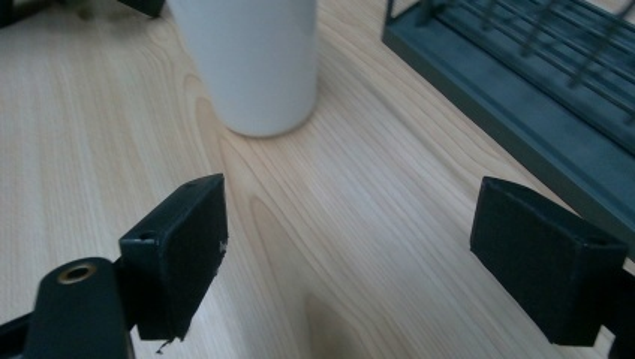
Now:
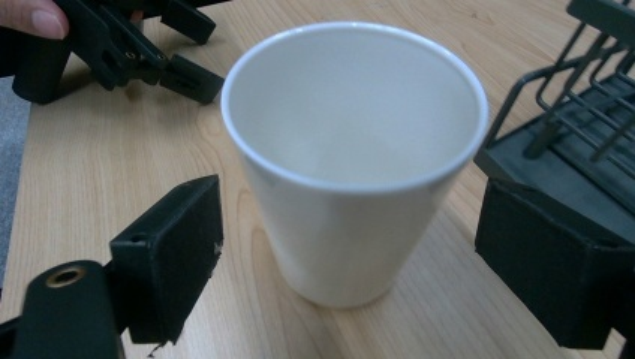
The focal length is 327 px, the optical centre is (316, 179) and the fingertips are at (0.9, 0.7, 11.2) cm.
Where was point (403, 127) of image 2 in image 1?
out of view
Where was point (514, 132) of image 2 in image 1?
[409, 10]
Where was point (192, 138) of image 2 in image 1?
[143, 43]
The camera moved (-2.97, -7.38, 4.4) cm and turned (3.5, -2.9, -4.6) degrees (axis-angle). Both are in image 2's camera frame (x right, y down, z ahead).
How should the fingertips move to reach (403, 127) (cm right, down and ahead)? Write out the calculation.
Match in image 1: out of view, so can't triangulate
Estimated depth ≈ 13.1 cm
Right of the camera = (x − centre x) × depth ÷ focal length = (403 − 316) × 13.1 ÷ 327 = 3.5 cm
Down from the camera = (y − centre y) × depth ÷ focal length = (127 − 179) × 13.1 ÷ 327 = -2.1 cm
From the fingertips = (right, down, depth) − fingertips = (3.5, -2.1, 13.1) − (0.9, 0.7, 11.2) = (2.6, -2.8, 1.9) cm
Between the fingers? no
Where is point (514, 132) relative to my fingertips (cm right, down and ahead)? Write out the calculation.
Match in image 1: (409, 10)
Lens distortion: small
Without the rotation = (409, 10) rotated by (-3.5, 2.9, 4.6) degrees = (437, 40)
Disparity in y = 40 − 132 = -92 px
Pixels from centre = 40 − 179 = -139 px
Depth = (focal length × move down − pixels from centre × move ahead) ÷ disparity = (327 × (-7.38) − (-139) × 4.4) ÷ (-92) = (-2413.26 − (-611.6)) ÷ (-92) = -1801.66 ÷ (-92) = 19.6 cm
Right of the camera = (x − centre x) × depth ÷ focal length = (514 − 316) × 19.6 ÷ 327 = 11.9 cm
Down from the camera = (y − centre y) × depth ÷ focal length = (132 − 179) × 19.6 ÷ 327 = -2.8 cm
From the fingertips = (right, down, depth) − fingertips = (11.9, -2.8, 19.6) − (0.9, 0.7, 11.2) = (11.0, -3.5, 8.4) cm
Between the fingers? no
